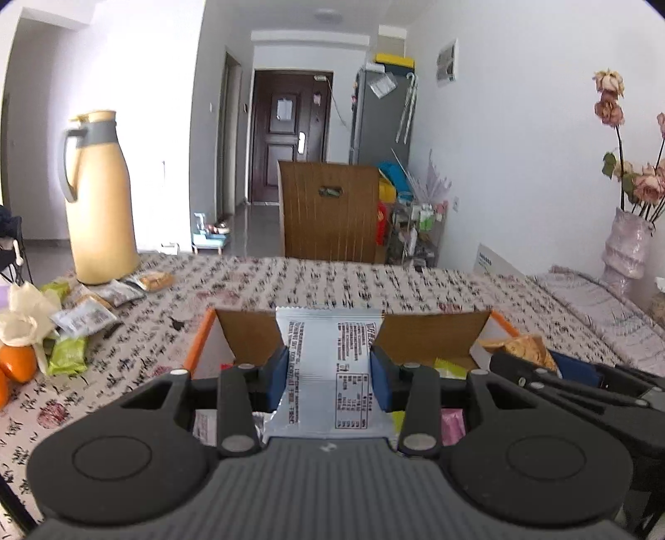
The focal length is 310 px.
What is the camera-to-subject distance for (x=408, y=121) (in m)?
2.72

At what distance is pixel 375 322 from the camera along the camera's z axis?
157 millimetres

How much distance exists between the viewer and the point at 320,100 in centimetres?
415.1

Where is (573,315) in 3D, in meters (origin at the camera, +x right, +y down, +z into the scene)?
(0.506, 0.081, 0.496)

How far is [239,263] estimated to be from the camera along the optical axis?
0.60 metres

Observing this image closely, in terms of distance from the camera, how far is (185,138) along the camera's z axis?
226.3 cm

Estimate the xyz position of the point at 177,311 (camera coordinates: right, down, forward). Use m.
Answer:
(-0.224, 0.051, 0.417)

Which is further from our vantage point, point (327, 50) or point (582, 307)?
point (327, 50)

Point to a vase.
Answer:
[624, 253]

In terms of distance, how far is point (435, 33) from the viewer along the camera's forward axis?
6.339 feet

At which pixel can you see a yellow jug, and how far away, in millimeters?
(102, 198), 418 millimeters

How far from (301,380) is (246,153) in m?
4.72

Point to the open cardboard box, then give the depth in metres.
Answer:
(433, 331), 0.347 metres

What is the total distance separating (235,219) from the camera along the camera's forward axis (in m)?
3.72

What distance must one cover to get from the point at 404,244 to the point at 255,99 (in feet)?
11.63

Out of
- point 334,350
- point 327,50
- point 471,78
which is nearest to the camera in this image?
point 334,350

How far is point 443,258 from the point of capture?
2.02 m

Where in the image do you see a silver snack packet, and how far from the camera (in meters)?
(331, 374), 0.136 meters

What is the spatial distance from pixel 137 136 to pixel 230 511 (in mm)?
3042

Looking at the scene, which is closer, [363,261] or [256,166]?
[363,261]

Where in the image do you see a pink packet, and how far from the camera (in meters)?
(450, 423), 0.191 meters

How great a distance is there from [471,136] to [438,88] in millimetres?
765
